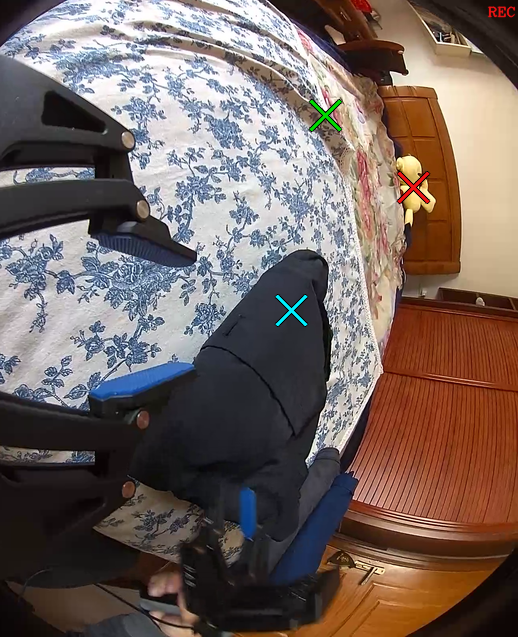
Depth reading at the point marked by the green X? Around 39.6 centimetres.
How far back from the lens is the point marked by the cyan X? Around 25.9 centimetres.
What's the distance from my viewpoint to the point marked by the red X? Around 115.2 centimetres.
